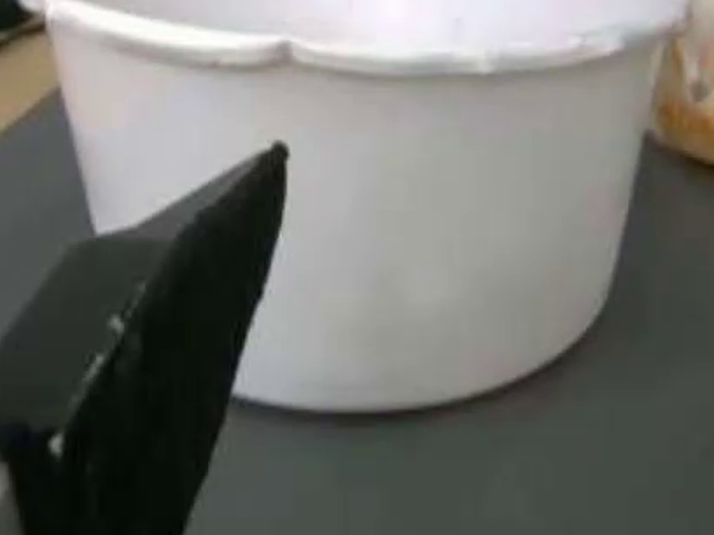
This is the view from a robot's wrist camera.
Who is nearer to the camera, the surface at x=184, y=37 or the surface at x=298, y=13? surface at x=184, y=37
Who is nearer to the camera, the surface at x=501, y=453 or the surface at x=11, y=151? surface at x=501, y=453
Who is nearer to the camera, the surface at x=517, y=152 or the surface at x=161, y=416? surface at x=161, y=416
